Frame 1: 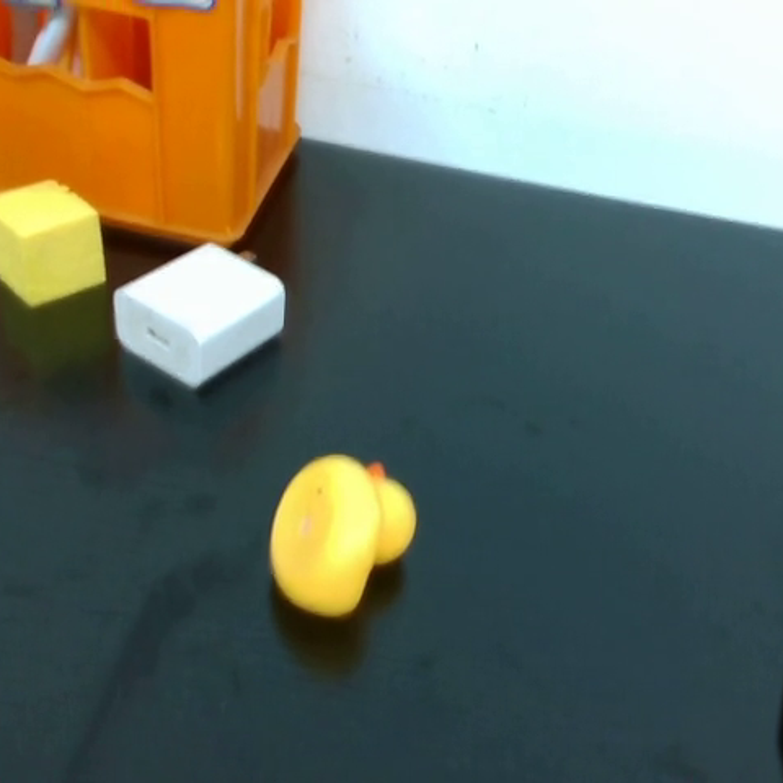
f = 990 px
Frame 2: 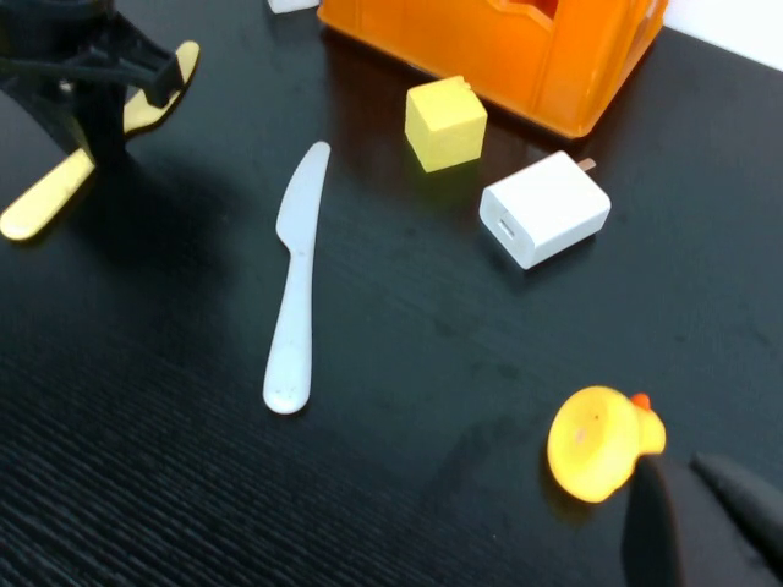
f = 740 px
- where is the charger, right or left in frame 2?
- right
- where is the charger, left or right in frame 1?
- left
